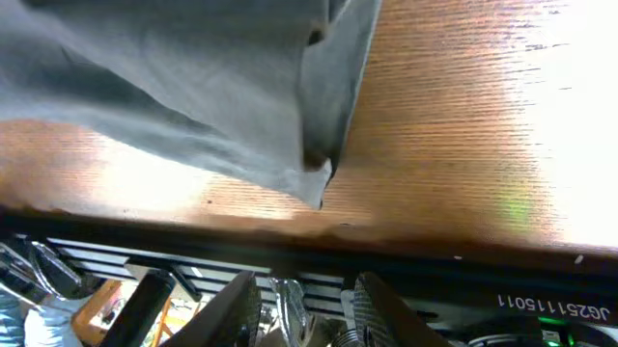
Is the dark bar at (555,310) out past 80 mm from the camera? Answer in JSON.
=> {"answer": true}
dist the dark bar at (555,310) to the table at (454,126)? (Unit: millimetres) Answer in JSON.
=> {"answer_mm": 103}
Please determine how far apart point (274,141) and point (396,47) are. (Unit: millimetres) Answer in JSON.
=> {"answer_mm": 64}
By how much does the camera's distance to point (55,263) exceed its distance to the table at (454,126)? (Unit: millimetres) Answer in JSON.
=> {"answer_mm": 154}
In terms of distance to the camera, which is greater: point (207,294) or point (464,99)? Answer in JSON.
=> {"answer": "point (207,294)"}
